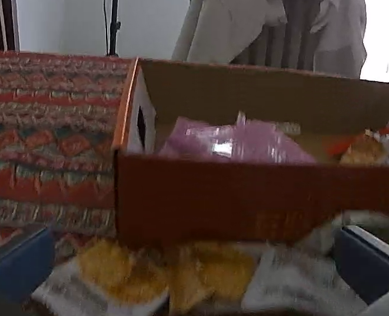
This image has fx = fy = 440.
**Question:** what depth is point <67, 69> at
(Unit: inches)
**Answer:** 24.7 inches

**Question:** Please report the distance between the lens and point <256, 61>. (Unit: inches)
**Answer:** 49.9 inches

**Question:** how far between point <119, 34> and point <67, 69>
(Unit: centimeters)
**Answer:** 129.7 centimeters

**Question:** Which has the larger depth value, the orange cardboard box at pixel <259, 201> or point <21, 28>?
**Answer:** Point <21, 28>

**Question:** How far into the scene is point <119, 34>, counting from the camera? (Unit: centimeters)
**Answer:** 185.1 centimeters

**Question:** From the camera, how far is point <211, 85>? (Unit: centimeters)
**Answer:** 46.5 centimeters

